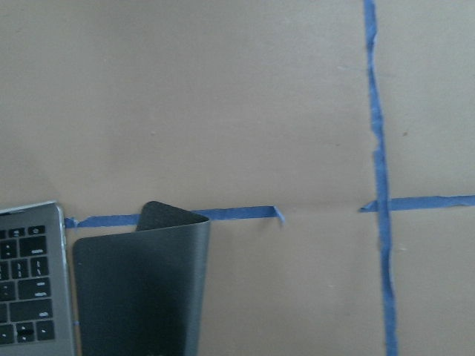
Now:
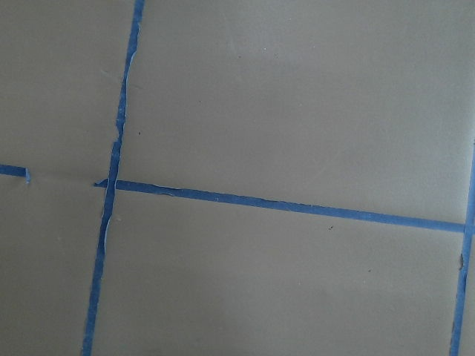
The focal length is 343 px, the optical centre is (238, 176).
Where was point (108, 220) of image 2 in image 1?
[389, 252]
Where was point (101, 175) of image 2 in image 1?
[367, 197]
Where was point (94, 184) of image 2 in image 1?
[361, 209]
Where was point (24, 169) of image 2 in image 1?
[271, 208]
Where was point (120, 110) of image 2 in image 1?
[373, 109]
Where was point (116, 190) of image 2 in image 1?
[391, 212]
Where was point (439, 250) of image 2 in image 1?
out of view
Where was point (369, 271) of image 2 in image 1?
out of view
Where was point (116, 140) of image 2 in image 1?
[377, 149]
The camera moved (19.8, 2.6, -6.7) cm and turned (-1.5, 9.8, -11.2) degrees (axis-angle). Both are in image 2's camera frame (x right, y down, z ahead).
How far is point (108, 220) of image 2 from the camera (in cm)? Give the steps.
Same point in image 1: (389, 252)
Lens distortion: small
With the camera's turn undone = (389, 252) rotated by (1.5, -9.8, 11.2) degrees = (308, 260)
Parallax in x = 308 - 108 = 200 px
Pixels from centre = 308 - 238 = 70 px
Depth = (focal length * move right - pixels from centre * move ahead) / parallax = (343 * 19.8 - 70 * (-6.7)) / 200 = (6791.4 - (-469)) / 200 = 7260.4 / 200 = 36.3 cm
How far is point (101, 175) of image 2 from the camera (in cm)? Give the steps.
Same point in image 1: (367, 197)
Lens distortion: small
With the camera's turn undone = (367, 197) rotated by (1.5, -9.8, 11.2) degrees = (298, 205)
Parallax in x = 298 - 101 = 197 px
Pixels from centre = 298 - 238 = 60 px
Depth = (focal length * move right - pixels from centre * move ahead) / parallax = (343 * 19.8 - 60 * (-6.7)) / 197 = (6791.4 - (-402)) / 197 = 7193.4 / 197 = 36.5 cm
